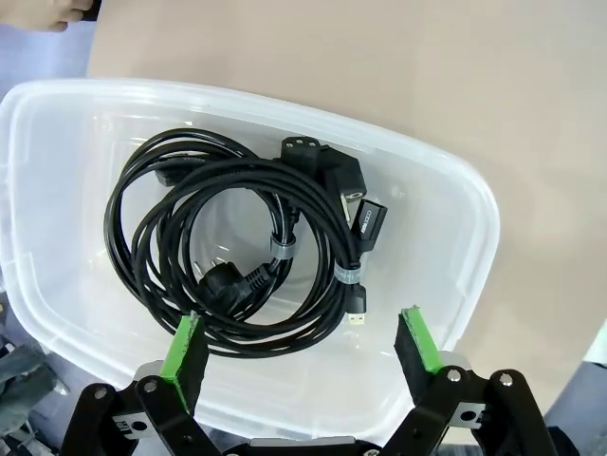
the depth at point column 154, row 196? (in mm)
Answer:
279 mm.
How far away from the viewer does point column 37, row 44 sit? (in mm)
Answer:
1108 mm.
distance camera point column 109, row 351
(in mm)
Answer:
236 mm.
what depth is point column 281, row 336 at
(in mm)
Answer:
268 mm.
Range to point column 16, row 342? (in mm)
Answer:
1810 mm.
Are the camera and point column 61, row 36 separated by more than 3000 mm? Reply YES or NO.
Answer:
NO.
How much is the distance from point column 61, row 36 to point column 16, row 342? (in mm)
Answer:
2107 mm.
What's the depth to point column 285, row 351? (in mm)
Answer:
252 mm.
